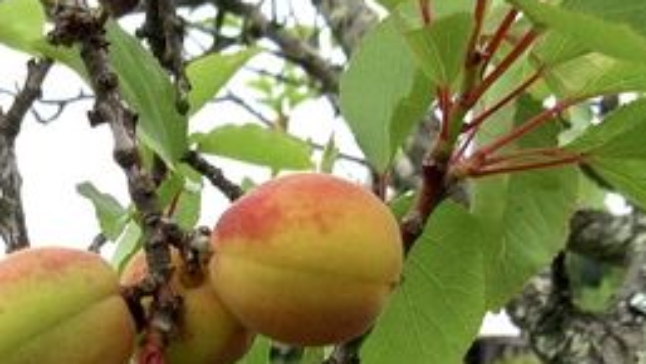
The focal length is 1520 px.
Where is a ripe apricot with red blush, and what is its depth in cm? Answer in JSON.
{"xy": [307, 259], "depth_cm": 29.6}
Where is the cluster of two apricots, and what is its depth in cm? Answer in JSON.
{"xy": [232, 299], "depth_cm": 30.5}
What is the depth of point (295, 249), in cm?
29.6
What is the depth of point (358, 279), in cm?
30.1
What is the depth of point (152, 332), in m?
0.312
